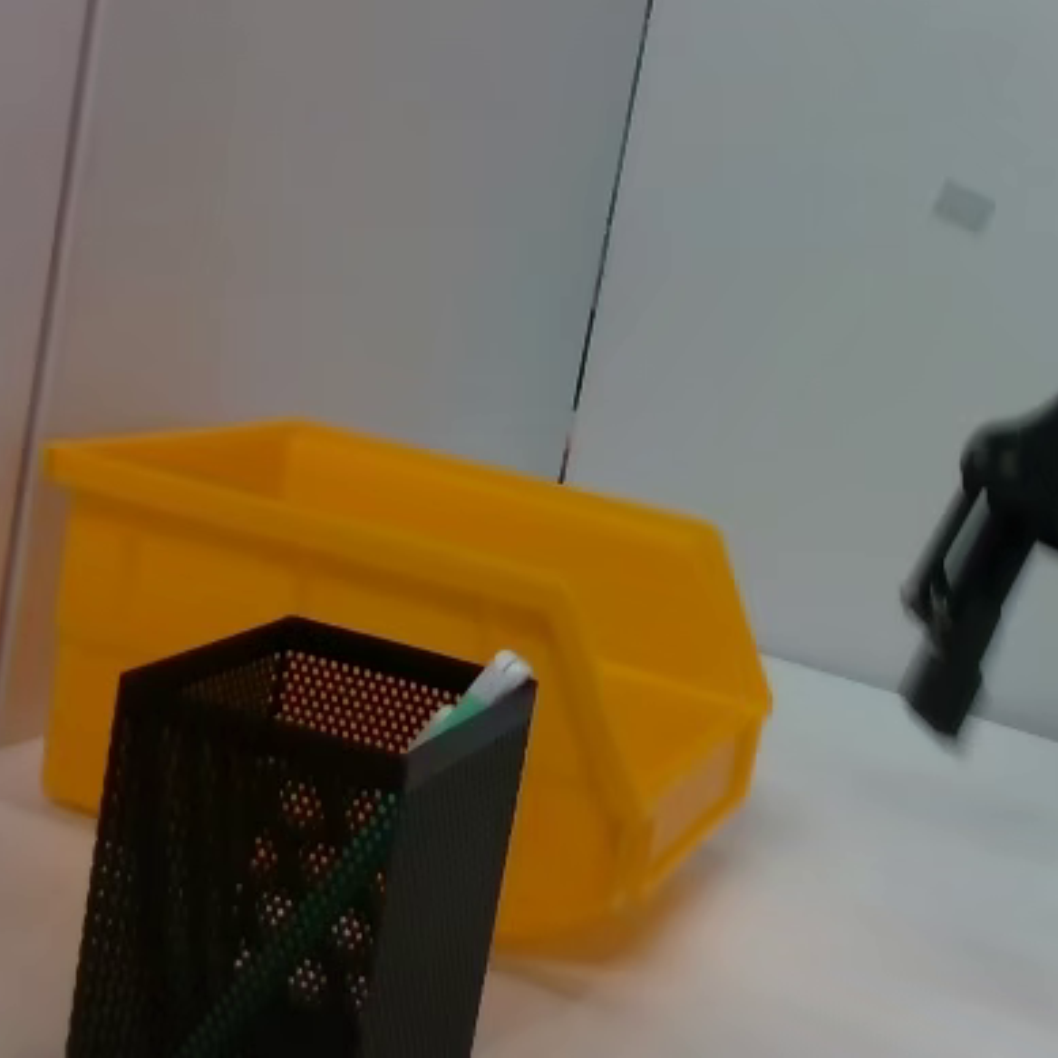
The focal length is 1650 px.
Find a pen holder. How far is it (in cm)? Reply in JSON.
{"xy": [289, 871], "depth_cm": 35.4}
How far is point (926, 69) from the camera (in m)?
0.869
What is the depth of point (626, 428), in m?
0.932
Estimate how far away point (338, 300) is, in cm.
70.6
